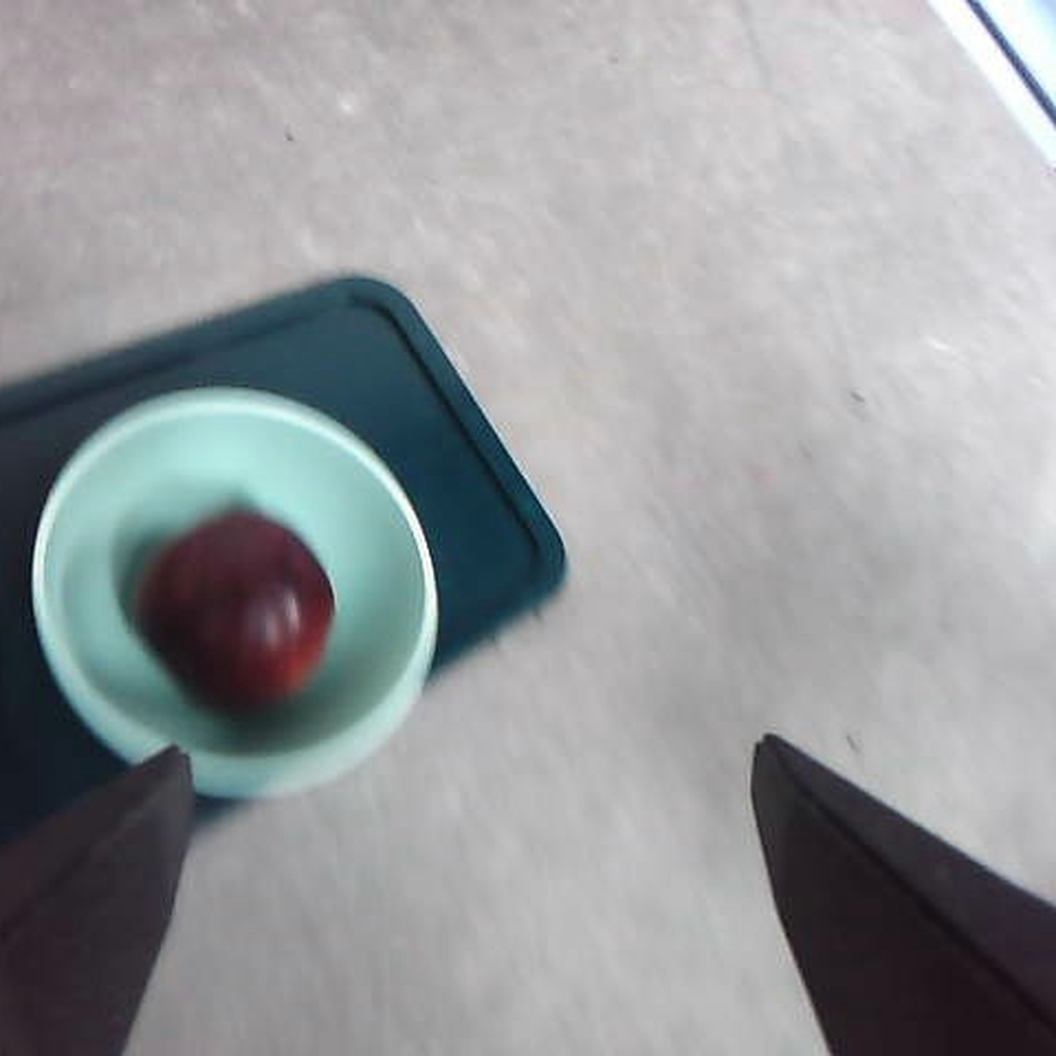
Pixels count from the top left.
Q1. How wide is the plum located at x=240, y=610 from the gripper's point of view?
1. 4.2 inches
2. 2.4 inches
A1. 2

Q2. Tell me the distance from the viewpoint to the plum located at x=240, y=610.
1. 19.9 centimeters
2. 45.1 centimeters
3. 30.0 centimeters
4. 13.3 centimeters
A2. 3

